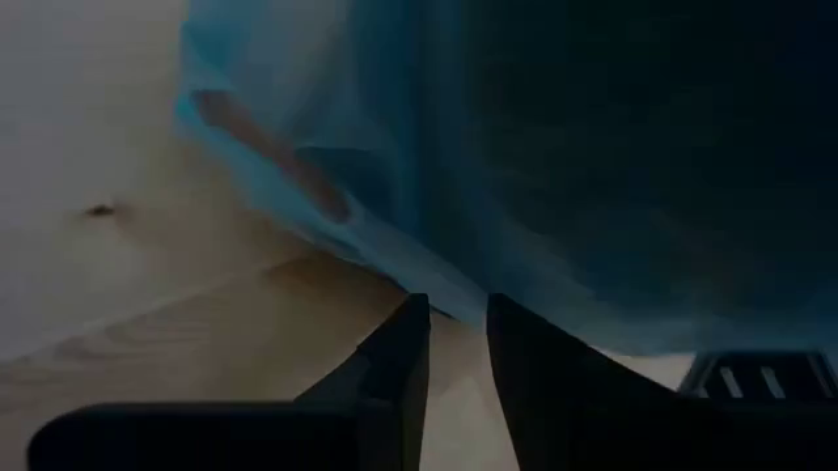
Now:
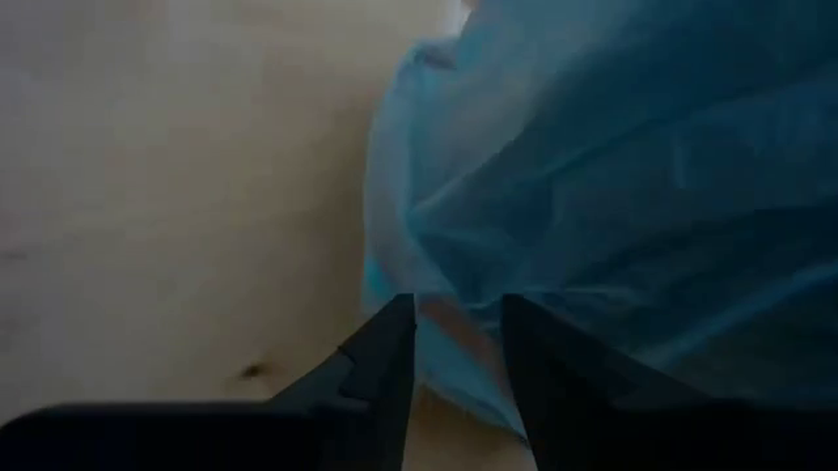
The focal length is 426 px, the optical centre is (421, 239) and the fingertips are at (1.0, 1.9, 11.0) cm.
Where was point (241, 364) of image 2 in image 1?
[85, 205]
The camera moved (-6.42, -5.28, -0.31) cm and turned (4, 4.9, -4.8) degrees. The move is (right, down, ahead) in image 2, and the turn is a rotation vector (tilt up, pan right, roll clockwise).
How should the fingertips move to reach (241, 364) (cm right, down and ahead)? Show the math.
Same point in image 1: (85, 205)
Lens distortion: small
With the camera's turn undone = (85, 205) rotated by (-4, -4.9, 4.8) degrees = (27, 202)
Parallax in x = 27 - 241 = -214 px
Pixels from centre = 27 - 421 = -394 px
Depth = (focal length * move right - pixels from centre * move ahead) / parallax = (426 * (-6.42) - (-394) * (-0.31)) / (-214) = (-2734.92 - 122.14) / (-214) = -2857.06 / (-214) = 13.4 cm
Right of the camera = (x - centre x) * depth / focal length = (241 - 421) * 13.4 / 426 = -5.7 cm
Down from the camera = (y - centre y) * depth / focal length = (364 - 239) * 13.4 / 426 = 3.9 cm
Offset = (right, down, depth) - fingertips = (-5.7, 3.9, 13.4) - (1.0, 1.9, 11.0) = (-6.7, 2.0, 2.4) cm
Would closing now pinch that exact spot? no
